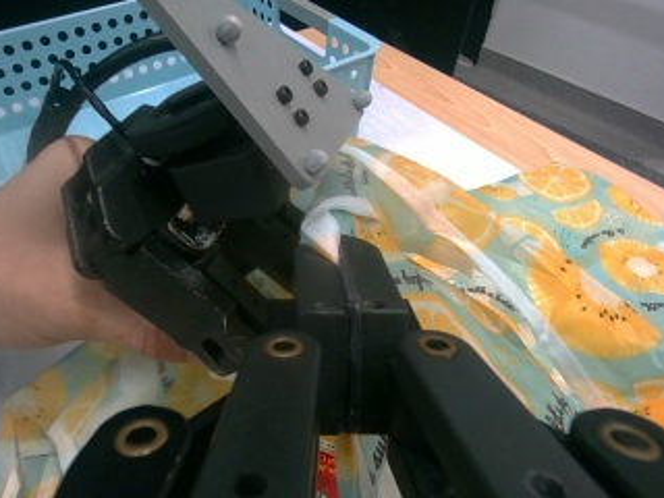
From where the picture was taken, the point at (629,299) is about 11.1 in away.
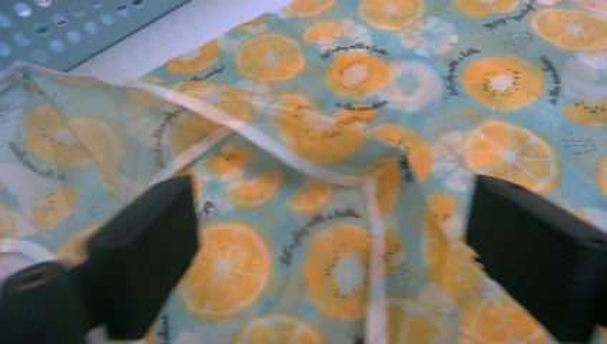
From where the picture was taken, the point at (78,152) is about 8.4 in away.
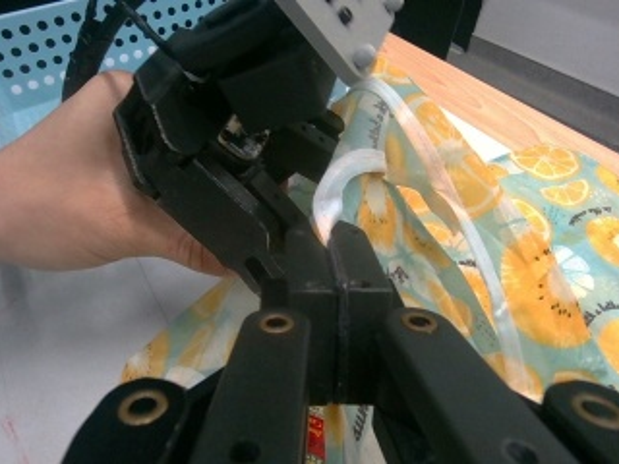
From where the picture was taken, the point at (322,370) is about 3.1 in away.
